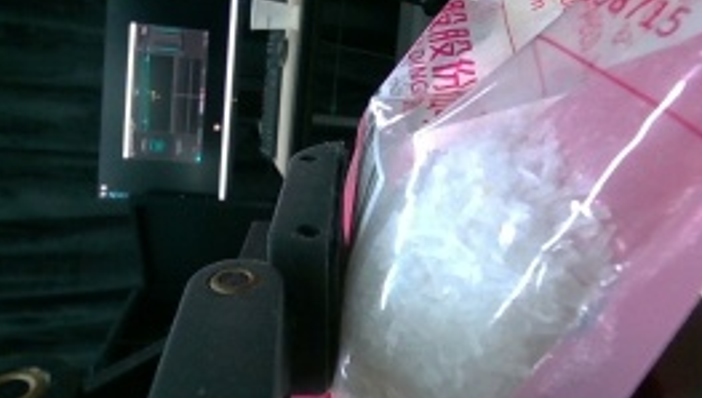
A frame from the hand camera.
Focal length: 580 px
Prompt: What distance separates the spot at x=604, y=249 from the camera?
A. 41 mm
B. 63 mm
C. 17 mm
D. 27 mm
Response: B

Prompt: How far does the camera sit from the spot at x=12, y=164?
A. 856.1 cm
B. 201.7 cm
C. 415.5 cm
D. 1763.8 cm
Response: B

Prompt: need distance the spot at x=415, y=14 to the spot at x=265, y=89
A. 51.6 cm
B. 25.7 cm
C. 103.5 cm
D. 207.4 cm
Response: A

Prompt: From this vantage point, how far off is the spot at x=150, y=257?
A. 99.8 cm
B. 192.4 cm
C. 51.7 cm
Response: B

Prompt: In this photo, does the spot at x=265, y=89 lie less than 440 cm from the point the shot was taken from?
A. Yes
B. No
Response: A

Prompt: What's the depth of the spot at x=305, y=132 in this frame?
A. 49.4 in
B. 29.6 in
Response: A

